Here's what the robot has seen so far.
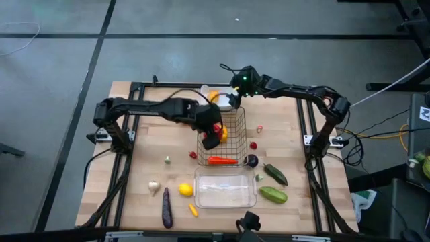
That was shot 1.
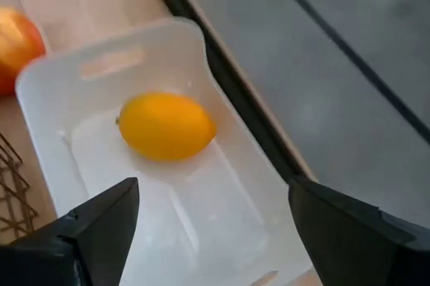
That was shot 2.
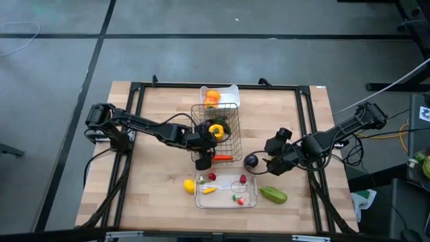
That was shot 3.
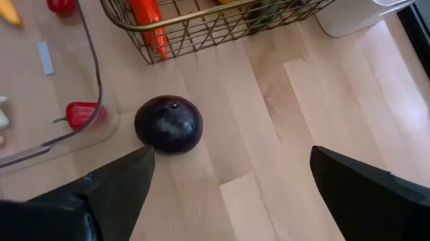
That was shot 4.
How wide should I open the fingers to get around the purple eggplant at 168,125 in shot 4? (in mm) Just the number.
67
